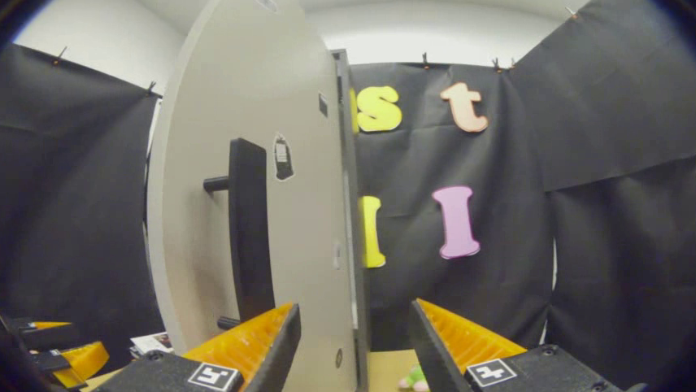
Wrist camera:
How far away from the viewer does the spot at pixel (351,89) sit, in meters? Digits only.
0.516
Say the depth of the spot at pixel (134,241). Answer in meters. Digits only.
0.790
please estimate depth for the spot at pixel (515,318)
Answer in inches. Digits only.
32.2
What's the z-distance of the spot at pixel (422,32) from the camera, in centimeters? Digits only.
111.9
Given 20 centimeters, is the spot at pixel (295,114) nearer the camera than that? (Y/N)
N
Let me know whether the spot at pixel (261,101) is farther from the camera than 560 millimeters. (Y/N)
N
